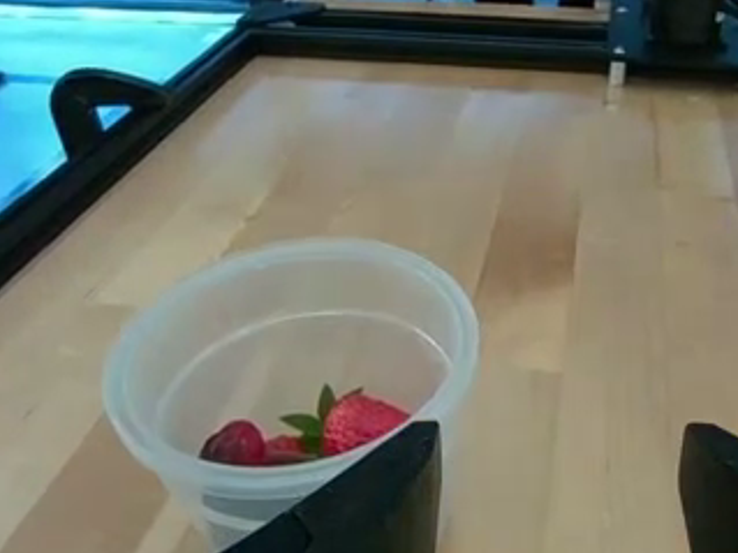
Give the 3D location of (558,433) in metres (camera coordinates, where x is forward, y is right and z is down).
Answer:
(0.297, 0.078, 0.065)

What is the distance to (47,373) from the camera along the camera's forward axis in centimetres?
36.0

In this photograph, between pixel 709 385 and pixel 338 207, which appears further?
pixel 338 207

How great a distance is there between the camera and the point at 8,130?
2562 mm

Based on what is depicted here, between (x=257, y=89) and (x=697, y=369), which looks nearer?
(x=697, y=369)

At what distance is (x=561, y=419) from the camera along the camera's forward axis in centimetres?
30.3

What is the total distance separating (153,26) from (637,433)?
10.953 feet

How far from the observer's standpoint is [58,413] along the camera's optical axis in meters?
0.337

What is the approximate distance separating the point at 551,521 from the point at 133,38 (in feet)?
10.697

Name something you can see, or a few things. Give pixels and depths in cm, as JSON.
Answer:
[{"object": "cup", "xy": [288, 373], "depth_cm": 28.2}]

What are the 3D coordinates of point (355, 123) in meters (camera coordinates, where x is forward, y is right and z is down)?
(0.559, -0.007, -0.110)

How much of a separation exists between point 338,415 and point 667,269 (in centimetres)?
20.9

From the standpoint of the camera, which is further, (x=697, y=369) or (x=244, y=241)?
(x=244, y=241)

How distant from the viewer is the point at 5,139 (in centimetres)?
251.4

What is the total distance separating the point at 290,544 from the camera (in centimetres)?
6.9

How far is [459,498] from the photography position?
27.6cm

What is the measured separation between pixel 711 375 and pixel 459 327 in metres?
0.152

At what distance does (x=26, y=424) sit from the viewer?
334mm
